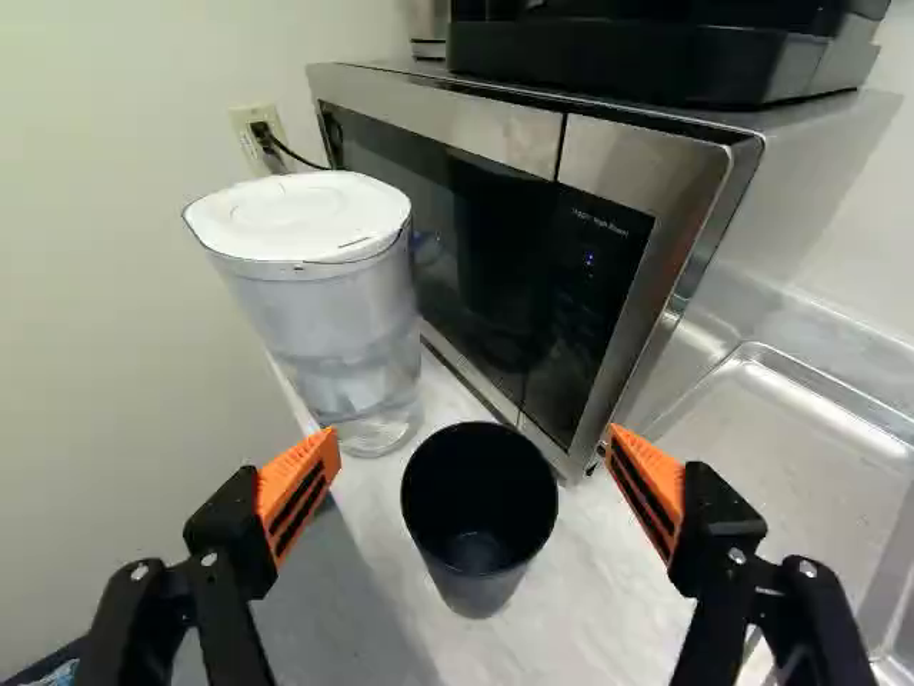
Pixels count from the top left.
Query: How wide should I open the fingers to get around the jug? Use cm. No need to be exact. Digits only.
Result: 13
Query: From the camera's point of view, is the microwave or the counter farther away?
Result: counter
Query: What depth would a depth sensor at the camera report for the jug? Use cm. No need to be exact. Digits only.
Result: 23
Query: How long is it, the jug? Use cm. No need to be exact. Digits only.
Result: 25
